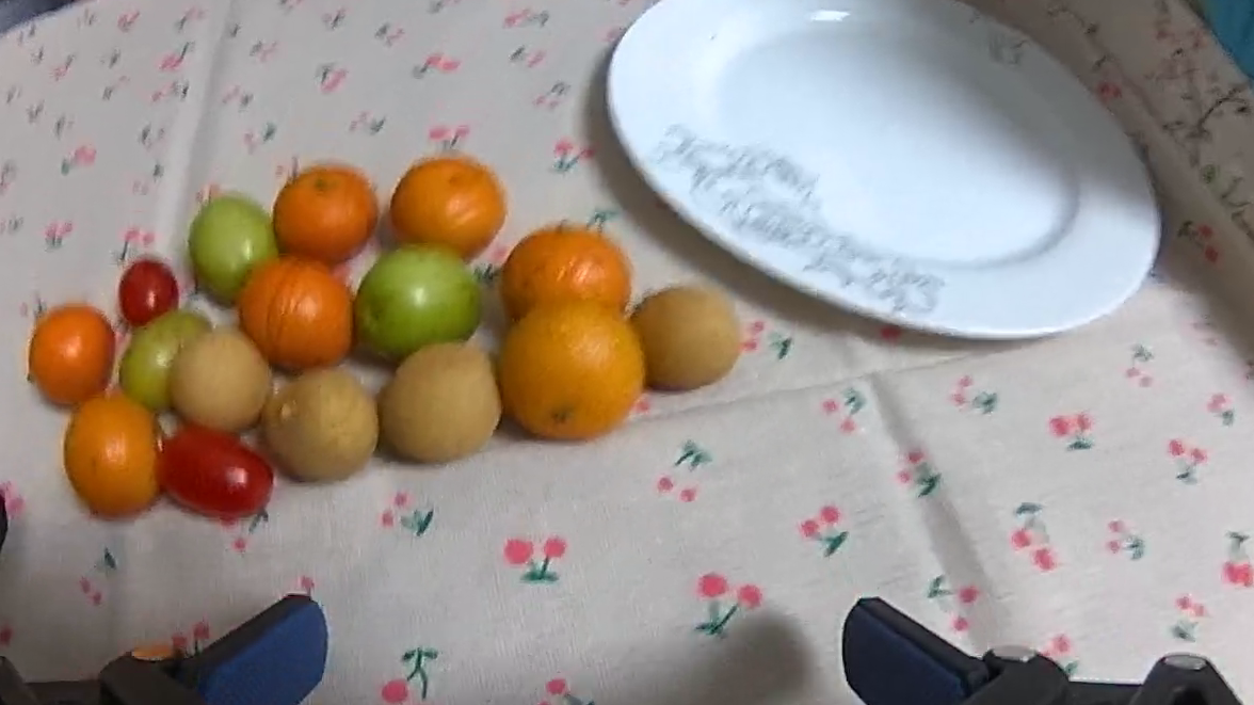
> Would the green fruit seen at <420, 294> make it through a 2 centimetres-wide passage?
Nope.
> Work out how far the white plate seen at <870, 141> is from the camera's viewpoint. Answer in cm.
~25.2 centimetres.
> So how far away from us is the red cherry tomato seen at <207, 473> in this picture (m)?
~0.172 metres.
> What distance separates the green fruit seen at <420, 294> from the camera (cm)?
~18.9 centimetres.
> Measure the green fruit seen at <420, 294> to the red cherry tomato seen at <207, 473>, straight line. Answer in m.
~0.067 metres.
